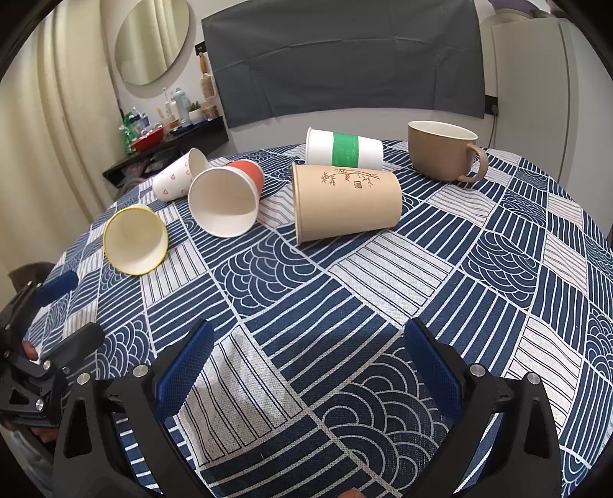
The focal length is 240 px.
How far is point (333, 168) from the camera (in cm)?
17.7
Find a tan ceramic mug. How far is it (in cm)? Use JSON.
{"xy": [441, 149], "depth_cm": 22.6}
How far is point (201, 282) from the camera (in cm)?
19.4
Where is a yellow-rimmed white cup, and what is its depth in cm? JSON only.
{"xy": [135, 239], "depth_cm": 21.1}
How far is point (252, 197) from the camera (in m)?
0.218
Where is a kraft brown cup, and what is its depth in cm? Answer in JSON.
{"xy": [335, 201], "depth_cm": 16.8}
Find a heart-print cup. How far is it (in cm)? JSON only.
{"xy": [171, 184], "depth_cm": 31.8}
